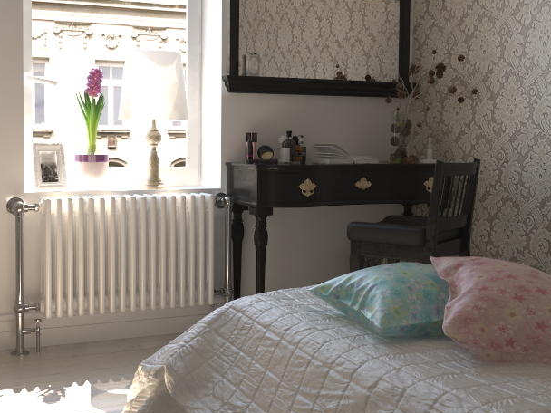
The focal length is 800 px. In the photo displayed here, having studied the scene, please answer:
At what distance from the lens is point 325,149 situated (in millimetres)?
3986

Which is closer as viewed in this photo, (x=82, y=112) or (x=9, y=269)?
(x=9, y=269)

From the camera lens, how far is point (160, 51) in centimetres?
366

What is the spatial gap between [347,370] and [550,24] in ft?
7.87

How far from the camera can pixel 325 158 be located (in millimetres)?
3890

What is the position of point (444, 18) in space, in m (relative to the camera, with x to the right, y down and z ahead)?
(0.86, -0.96, 4.12)

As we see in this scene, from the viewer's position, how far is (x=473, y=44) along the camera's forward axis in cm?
394

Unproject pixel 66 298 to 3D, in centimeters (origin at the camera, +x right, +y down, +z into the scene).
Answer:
(-91, 40, 346)

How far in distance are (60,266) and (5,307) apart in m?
0.33

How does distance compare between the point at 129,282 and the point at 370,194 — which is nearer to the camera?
the point at 129,282

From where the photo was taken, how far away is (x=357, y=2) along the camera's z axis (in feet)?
13.7

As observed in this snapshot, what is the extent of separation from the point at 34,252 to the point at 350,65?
1861mm

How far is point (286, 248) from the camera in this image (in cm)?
410

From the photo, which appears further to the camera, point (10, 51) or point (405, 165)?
point (405, 165)

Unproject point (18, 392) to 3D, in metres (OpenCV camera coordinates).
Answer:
(-0.95, 0.69, 2.92)

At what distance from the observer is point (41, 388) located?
2.97 metres

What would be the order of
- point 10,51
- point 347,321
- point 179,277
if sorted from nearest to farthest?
1. point 347,321
2. point 10,51
3. point 179,277

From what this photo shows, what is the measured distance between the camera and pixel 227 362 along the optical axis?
6.83 ft

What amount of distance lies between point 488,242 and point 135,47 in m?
1.95

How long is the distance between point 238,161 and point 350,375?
238cm

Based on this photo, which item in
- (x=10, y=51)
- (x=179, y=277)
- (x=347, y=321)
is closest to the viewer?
(x=347, y=321)

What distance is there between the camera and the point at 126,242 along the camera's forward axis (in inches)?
143

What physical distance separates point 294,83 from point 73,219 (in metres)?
1.29
